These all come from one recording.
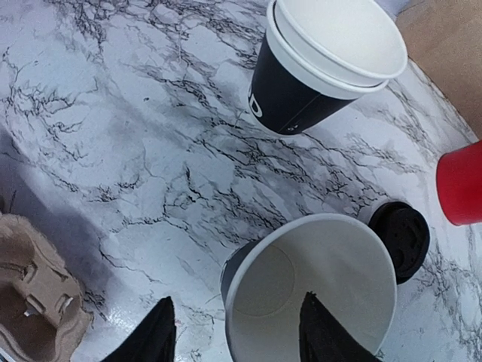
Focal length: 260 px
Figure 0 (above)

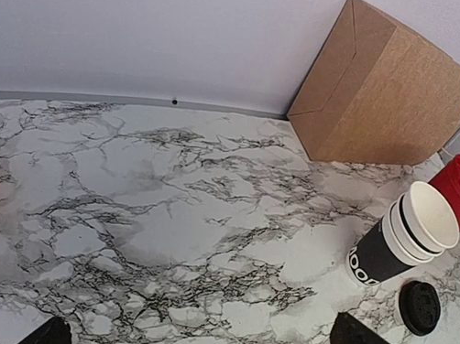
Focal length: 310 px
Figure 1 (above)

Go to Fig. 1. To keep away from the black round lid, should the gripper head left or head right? Left.
